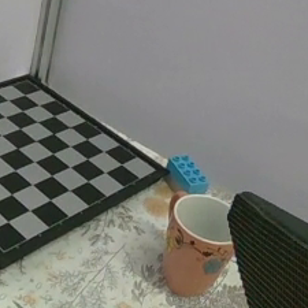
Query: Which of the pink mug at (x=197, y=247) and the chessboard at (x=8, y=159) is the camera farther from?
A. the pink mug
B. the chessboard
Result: B
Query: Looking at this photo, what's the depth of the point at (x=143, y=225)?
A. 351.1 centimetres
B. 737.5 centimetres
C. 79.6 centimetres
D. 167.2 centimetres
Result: C
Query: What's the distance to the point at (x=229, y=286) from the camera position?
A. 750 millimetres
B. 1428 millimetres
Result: A
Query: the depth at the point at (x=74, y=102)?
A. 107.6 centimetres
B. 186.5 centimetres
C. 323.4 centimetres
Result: A
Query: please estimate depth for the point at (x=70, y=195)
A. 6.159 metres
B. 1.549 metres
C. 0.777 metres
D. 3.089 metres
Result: C
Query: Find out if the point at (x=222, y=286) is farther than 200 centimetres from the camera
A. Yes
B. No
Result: B
